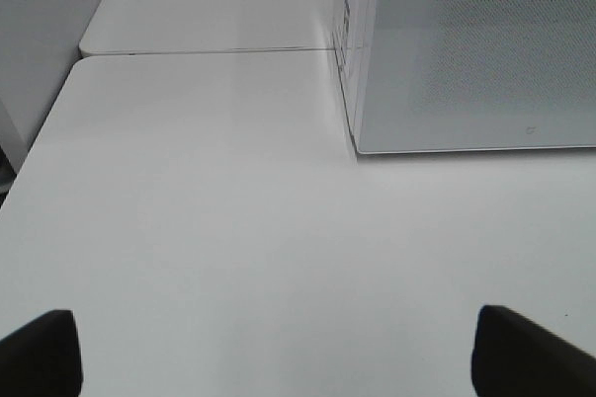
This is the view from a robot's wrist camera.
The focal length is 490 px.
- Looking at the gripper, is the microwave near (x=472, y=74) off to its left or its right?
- Right
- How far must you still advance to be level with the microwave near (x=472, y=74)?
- 34.7 cm
